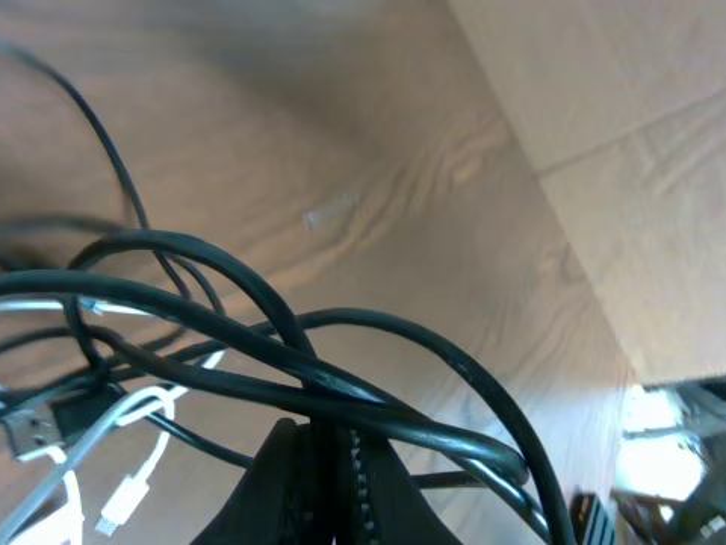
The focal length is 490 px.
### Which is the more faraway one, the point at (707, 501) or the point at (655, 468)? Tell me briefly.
The point at (655, 468).

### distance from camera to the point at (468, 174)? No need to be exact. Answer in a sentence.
Its depth is about 65 cm.

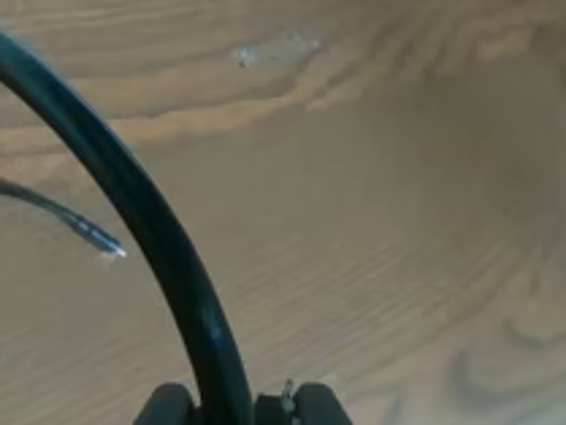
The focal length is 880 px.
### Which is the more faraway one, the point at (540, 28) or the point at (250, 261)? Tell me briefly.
The point at (540, 28).

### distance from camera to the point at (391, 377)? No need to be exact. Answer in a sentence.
Its depth is about 54 cm.

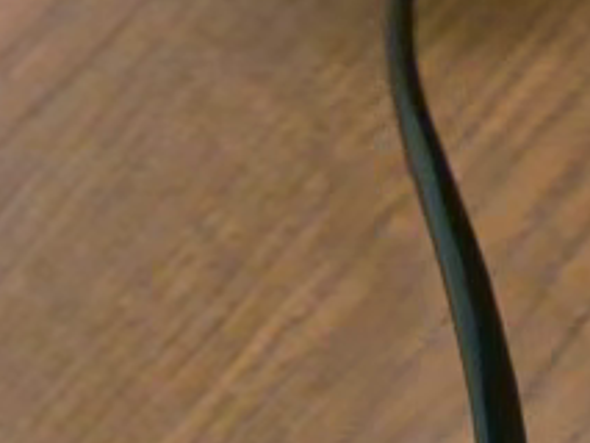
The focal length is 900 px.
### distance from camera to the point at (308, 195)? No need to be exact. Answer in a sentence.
Its depth is about 21 cm.

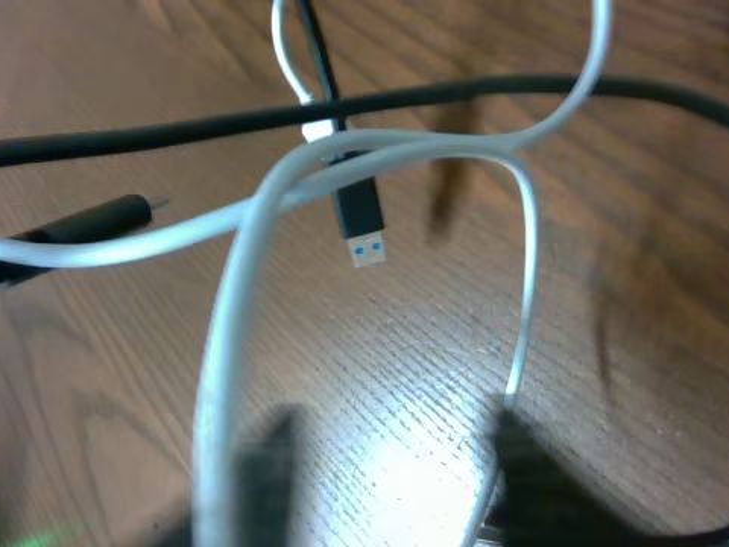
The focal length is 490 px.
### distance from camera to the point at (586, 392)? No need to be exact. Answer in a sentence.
Its depth is about 16 cm.

